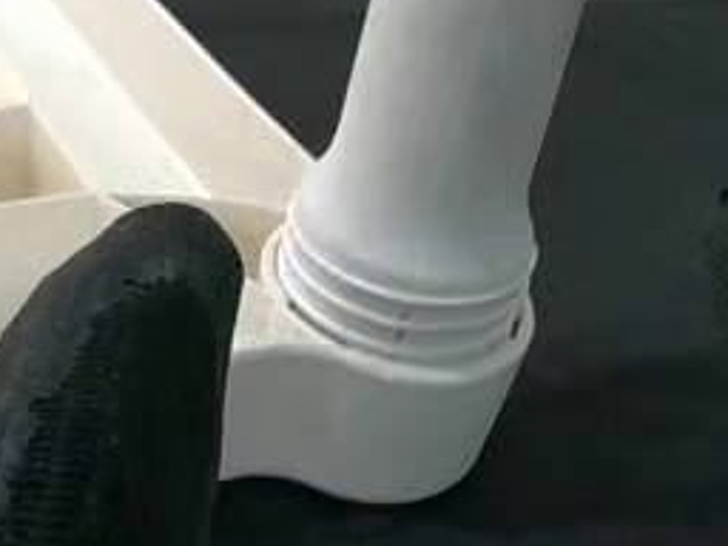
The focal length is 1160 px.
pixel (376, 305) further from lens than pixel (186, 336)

yes

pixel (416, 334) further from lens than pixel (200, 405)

yes

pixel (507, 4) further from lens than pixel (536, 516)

no

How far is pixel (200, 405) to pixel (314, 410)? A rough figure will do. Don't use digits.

thirteen centimetres

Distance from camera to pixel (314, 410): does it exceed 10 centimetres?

yes

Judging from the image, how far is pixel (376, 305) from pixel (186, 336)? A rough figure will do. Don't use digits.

thirteen centimetres

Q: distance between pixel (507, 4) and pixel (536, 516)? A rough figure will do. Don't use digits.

eleven centimetres

